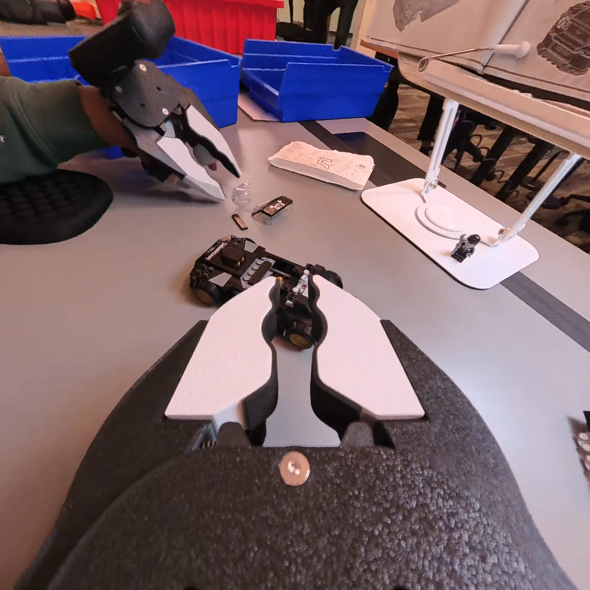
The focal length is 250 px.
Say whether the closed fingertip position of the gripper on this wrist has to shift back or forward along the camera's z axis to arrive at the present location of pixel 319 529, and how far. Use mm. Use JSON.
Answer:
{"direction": "back", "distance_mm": 102}

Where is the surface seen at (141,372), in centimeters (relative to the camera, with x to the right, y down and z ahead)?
(-12.0, 6.1, 19.4)

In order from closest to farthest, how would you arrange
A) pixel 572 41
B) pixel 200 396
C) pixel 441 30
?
pixel 200 396 → pixel 572 41 → pixel 441 30

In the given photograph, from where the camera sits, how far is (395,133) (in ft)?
8.74

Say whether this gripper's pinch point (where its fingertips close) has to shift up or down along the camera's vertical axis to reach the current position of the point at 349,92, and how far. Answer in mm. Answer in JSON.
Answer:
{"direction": "up", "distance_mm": 456}

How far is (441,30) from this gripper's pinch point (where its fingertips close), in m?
0.33

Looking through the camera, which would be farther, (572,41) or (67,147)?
(67,147)

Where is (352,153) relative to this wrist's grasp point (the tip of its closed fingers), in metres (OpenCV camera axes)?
(0.116, -0.276, 0.352)

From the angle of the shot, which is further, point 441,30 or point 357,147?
point 357,147

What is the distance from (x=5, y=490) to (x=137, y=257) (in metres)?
0.20

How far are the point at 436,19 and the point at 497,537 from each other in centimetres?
41.0

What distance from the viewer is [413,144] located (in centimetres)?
250.9

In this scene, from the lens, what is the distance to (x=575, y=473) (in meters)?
0.18

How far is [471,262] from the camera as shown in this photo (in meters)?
0.32

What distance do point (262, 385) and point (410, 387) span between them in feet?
0.14

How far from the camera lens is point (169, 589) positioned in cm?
3.6

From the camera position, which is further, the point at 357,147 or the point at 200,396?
the point at 357,147

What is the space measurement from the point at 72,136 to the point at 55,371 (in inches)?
10.80

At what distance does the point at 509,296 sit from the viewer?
0.29m

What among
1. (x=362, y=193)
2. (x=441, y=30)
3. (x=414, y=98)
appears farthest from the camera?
(x=414, y=98)

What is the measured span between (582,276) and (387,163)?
345 millimetres

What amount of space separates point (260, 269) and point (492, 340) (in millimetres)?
243

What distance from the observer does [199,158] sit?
0.35 meters

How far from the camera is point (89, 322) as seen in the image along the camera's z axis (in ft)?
0.70

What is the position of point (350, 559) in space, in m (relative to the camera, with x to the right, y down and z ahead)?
(0.009, 0.042, 0.039)

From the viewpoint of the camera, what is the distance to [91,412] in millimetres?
173

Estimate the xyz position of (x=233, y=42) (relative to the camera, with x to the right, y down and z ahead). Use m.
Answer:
(-0.156, -0.635, 0.623)
